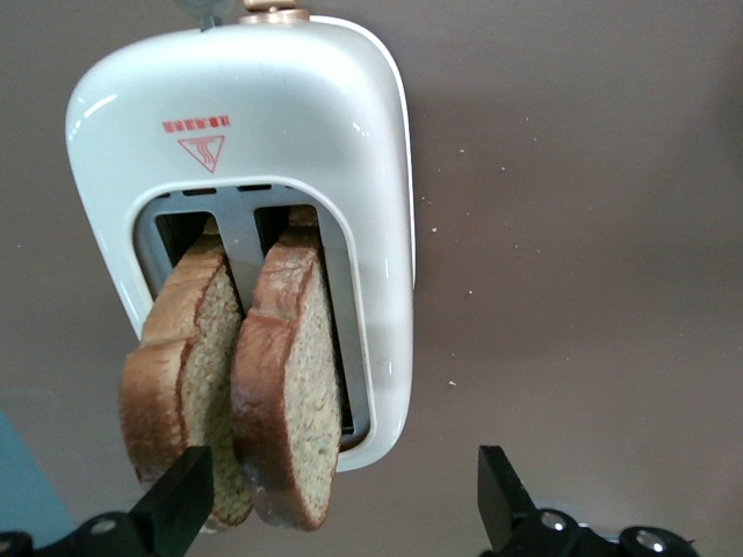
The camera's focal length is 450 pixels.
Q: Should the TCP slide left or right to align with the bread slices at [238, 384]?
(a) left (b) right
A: (a)
